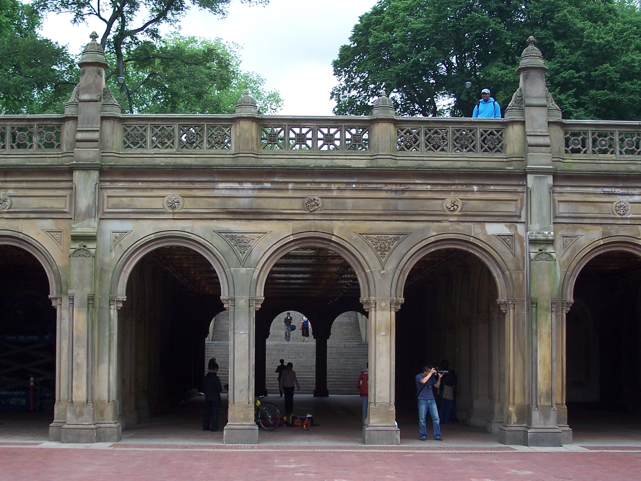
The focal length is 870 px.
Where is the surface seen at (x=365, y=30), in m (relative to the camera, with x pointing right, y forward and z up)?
(2.04, 41.30, 9.72)

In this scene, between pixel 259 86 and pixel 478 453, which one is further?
pixel 259 86

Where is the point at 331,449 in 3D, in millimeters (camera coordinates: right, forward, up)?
(228, 17787, -4320)

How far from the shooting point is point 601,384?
2843cm

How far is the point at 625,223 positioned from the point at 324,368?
19040 millimetres

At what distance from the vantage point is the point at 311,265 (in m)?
24.6

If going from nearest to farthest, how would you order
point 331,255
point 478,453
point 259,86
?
point 478,453 < point 331,255 < point 259,86

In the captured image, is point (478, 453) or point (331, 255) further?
point (331, 255)

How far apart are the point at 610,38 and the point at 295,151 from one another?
19761 millimetres

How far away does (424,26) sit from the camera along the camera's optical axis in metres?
37.0

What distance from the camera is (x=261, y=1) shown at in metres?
35.9

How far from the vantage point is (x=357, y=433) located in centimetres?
2085

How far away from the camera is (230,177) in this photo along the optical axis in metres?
19.1

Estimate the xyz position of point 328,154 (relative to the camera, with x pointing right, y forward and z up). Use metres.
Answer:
(0.17, 19.40, 1.89)

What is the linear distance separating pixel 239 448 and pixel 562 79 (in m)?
22.5

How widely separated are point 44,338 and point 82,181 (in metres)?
8.85

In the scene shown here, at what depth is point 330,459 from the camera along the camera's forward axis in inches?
646

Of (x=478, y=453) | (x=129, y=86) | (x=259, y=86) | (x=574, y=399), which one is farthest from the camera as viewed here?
(x=259, y=86)

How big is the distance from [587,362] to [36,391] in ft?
57.5

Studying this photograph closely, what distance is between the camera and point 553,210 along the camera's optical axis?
1953cm

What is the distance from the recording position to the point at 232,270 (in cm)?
1891

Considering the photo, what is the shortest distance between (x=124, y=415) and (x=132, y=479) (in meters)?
8.15

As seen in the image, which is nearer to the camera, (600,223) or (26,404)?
(600,223)
